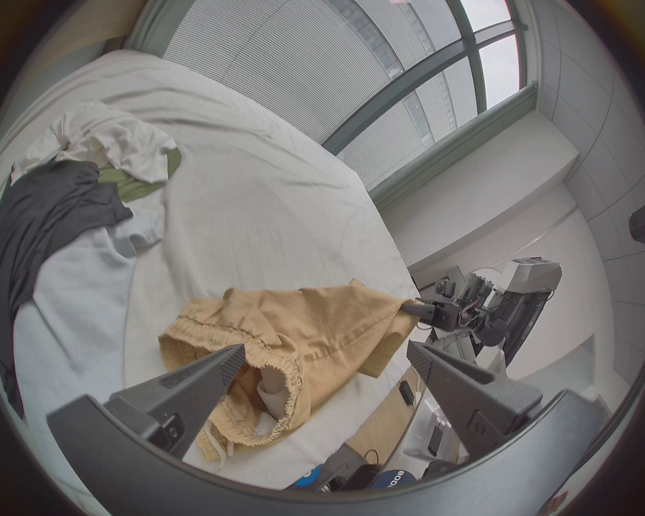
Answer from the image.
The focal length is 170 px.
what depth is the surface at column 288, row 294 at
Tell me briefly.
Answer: Estimated at 29.4 centimetres.
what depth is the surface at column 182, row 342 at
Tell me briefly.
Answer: Estimated at 16.0 centimetres.
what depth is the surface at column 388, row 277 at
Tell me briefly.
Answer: Estimated at 75.8 centimetres.
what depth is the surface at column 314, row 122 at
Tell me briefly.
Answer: Estimated at 110.5 centimetres.
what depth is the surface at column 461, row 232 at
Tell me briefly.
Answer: Estimated at 153.0 centimetres.
